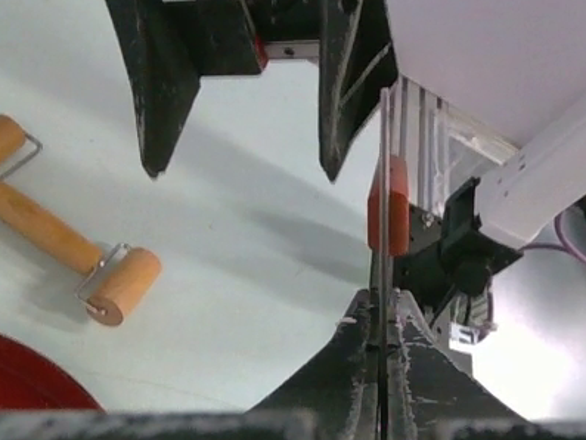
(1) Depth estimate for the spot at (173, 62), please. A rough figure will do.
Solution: Around 35cm
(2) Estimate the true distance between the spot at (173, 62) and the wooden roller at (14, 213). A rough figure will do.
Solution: Around 21cm
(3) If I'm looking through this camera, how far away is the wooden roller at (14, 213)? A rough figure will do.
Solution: Around 49cm
